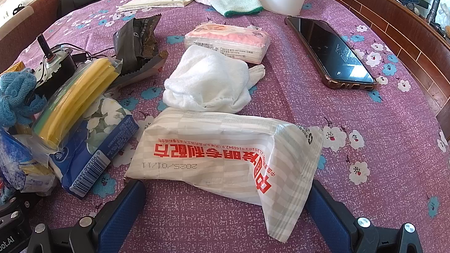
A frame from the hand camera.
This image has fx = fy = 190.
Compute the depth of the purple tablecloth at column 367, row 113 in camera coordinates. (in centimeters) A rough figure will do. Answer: Around 15 centimeters.
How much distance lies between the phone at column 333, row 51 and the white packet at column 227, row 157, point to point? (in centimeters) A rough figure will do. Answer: I get 20 centimeters.
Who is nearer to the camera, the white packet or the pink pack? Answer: The white packet is nearer.
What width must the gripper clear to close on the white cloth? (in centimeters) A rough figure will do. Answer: 6 centimeters wide.
